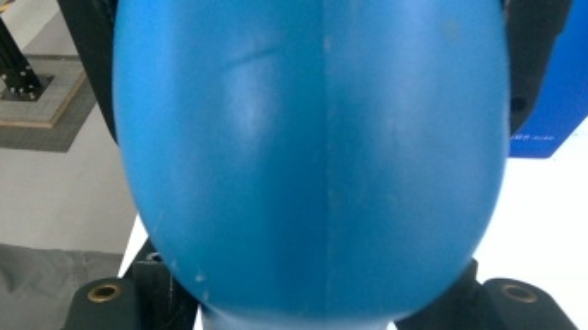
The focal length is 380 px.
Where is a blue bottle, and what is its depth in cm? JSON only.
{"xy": [312, 114], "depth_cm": 4.5}
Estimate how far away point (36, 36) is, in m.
1.901
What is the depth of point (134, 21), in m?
0.049
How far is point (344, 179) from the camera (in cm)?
4.8
